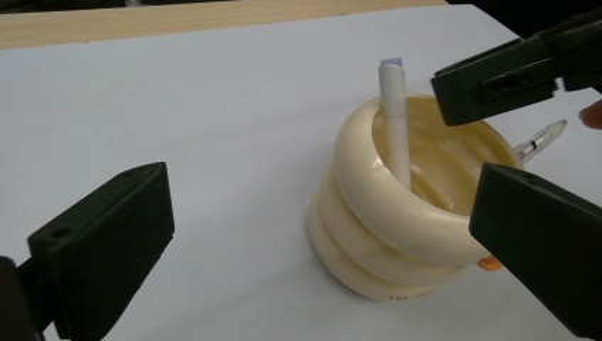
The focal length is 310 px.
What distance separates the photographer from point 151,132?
0.25 m

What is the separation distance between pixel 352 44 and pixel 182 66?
0.676 ft

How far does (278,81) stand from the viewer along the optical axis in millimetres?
314

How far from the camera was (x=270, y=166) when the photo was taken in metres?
0.25

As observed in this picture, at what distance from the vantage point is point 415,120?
0.19 meters

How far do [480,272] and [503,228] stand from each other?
174 mm

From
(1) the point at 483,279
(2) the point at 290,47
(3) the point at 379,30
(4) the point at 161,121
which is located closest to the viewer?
(1) the point at 483,279

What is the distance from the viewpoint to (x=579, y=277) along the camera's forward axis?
66 mm

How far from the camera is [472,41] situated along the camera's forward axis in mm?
453

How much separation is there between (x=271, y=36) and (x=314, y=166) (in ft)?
0.63

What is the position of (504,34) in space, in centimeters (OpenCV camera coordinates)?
(32.9, -22.0, 49.4)

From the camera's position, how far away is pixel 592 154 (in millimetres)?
342

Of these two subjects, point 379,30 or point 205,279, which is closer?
point 205,279

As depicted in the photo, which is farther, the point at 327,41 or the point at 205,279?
the point at 327,41

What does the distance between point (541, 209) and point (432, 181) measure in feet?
0.50

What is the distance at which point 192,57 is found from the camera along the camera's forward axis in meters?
0.31

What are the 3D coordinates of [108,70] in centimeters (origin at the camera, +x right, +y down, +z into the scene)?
(-17.6, -9.2, 28.0)

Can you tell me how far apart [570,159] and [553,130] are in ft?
0.12

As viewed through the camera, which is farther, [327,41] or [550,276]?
[327,41]

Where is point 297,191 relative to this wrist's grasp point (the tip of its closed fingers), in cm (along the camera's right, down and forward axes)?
(-1.3, 1.4, 12.8)

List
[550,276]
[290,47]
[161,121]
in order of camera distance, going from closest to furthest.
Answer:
[550,276]
[161,121]
[290,47]

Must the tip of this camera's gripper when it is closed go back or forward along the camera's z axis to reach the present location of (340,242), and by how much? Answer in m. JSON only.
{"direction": "forward", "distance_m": 0.060}

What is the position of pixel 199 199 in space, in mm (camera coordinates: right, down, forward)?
(-73, 20, 220)

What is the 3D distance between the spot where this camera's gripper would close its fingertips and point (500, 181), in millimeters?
53

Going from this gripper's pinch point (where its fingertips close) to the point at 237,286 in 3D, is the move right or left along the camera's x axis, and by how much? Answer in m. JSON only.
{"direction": "left", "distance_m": 0.049}

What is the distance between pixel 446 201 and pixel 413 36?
11.94 inches

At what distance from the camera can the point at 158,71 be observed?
0.955ft
